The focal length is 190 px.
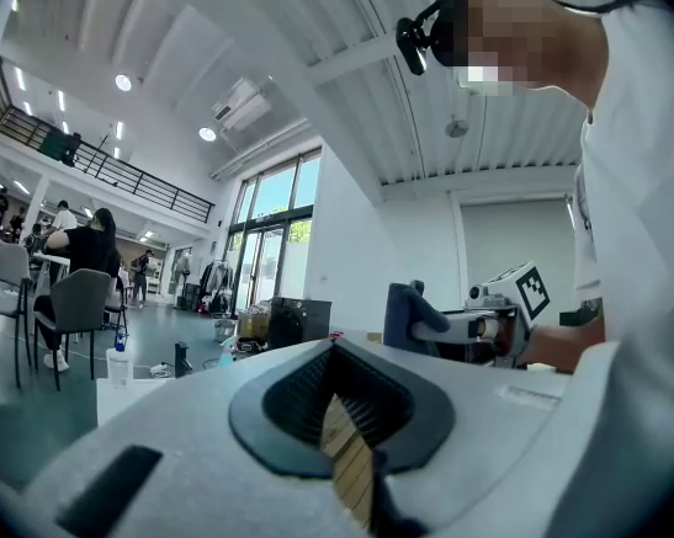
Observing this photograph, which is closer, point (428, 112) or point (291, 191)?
point (428, 112)

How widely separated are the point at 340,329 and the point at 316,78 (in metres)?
2.939

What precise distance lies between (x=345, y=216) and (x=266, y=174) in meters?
3.593

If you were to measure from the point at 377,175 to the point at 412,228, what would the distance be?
91.3 cm

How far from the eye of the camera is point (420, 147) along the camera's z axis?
1820 millimetres

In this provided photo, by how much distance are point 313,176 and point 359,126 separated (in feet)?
8.723

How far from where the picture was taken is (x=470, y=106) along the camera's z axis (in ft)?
3.789

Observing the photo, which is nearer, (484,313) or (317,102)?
(484,313)

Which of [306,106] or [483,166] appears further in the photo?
[483,166]

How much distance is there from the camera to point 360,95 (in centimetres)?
126.2

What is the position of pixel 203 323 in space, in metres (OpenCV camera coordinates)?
(-2.763, 1.196, 3.338)

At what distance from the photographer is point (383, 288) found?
2.553 metres

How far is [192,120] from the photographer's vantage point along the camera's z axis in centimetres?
389.0

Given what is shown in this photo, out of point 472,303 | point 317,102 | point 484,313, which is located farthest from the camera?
point 317,102

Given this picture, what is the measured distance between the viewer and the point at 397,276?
8.175 feet

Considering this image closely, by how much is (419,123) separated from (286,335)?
2743 mm

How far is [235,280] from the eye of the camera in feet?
14.877

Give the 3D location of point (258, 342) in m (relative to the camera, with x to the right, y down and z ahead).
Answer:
(-1.084, 1.051, 2.404)

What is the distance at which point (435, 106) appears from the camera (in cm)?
125.5

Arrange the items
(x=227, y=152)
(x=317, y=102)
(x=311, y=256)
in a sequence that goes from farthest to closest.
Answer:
(x=227, y=152) → (x=311, y=256) → (x=317, y=102)

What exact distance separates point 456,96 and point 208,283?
18.868 ft

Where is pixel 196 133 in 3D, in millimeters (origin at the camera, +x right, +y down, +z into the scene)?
(-4877, -4626, 4450)

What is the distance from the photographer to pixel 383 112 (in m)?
1.425
